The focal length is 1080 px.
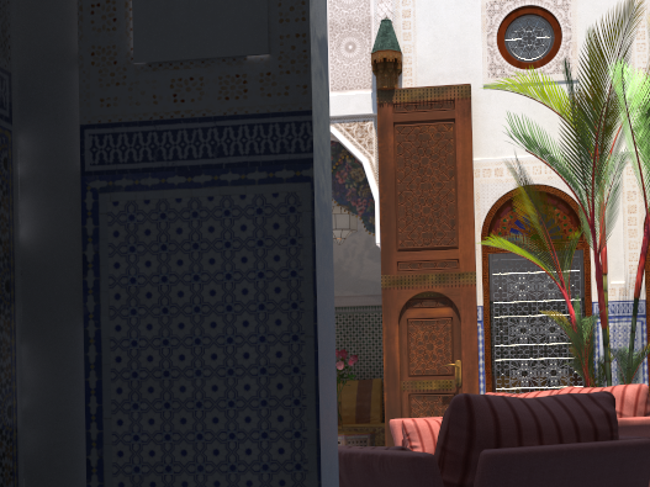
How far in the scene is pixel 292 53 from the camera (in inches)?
79.2

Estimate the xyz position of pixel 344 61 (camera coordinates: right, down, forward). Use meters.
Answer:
(0.13, -1.11, 6.84)

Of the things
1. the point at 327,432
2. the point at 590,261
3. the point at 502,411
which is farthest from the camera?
the point at 590,261

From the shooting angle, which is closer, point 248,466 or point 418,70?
point 248,466

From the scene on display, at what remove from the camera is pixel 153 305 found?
2003 millimetres

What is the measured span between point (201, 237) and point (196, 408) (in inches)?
12.3

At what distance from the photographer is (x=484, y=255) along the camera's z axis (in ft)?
21.4

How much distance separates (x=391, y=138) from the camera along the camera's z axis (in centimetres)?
665

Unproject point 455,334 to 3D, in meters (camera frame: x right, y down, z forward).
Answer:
(0.78, 0.55, 6.43)

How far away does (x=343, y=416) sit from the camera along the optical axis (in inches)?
338

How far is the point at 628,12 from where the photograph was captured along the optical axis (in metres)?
5.65

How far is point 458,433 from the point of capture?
2.51 m

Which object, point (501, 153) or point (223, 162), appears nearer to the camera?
point (223, 162)

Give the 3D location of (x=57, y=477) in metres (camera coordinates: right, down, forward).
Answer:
(-0.50, 0.44, 2.01)

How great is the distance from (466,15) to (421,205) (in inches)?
47.1

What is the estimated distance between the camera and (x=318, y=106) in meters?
1.89

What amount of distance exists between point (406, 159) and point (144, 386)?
4.77 meters

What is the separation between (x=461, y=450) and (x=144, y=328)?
34.8 inches

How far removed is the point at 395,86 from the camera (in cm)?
669

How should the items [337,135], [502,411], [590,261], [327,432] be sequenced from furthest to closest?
[337,135], [590,261], [502,411], [327,432]

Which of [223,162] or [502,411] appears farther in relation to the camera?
[502,411]

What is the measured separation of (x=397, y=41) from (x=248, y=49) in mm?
4843

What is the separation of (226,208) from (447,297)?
458 centimetres
